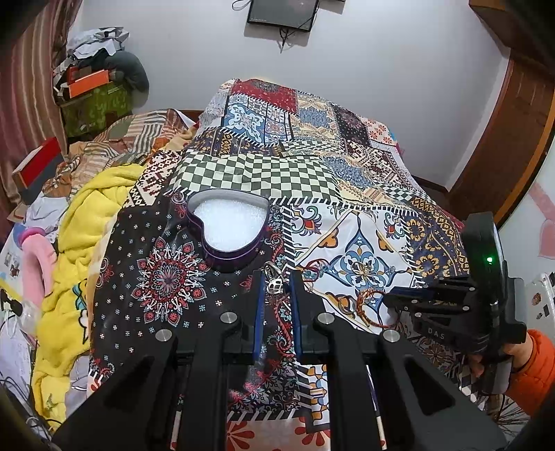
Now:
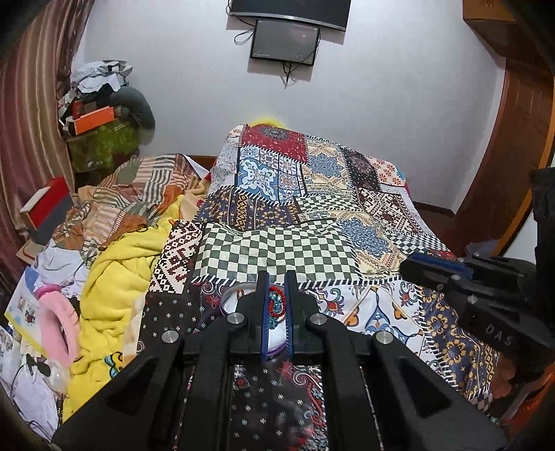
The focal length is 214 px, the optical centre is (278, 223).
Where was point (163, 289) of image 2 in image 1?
[135, 203]
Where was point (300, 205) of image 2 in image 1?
[285, 146]
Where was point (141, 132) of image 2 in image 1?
[135, 95]
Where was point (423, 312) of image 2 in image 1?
[411, 250]
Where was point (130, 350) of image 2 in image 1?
[95, 269]
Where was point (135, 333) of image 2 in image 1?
[102, 251]
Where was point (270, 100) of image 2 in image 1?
[265, 63]
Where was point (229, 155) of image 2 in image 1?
[218, 103]
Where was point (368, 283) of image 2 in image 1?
[349, 207]
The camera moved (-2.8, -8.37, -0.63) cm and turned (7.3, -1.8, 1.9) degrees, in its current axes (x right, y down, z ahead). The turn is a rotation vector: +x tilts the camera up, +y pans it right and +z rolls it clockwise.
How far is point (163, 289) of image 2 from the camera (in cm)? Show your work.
Match in image 1: (135, 203)
Lens distortion: too large to triangulate
Depth ≈ 26.6 cm
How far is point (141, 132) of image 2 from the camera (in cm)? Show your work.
Match in image 1: (135, 95)
Lens distortion: too large to triangulate
Depth ≈ 131.1 cm
